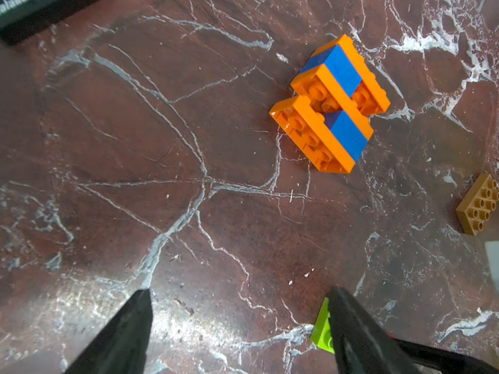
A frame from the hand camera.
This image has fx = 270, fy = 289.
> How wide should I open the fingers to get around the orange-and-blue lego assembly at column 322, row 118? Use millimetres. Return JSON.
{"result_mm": 68}
